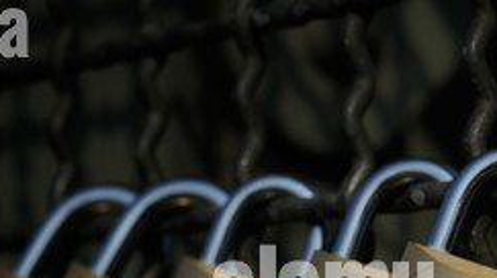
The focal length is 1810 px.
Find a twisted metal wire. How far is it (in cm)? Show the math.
Pixel: (356, 105)
Edge pixels: (346, 207), (358, 13)
Size in pixels = sqrt((358 - 346)^2 + (207 - 13)^2) = 194 px
Actual size ≈ 3.8 cm
Depth = focal length * actual size / size in pixels = 1810 * 3.8 / 194 = 35.5 cm
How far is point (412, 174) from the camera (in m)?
0.326
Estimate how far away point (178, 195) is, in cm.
36.6
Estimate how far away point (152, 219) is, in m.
0.372
